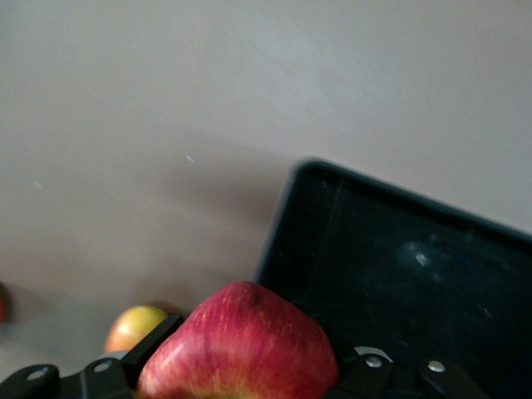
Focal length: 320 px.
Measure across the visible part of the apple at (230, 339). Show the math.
Physical span ≈ 5.9 cm
Edge pixels: (166, 339), (327, 339)
Apparent span = 327 - 166 = 161 px
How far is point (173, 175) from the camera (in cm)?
29.3
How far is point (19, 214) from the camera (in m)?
0.312
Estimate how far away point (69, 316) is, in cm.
33.6
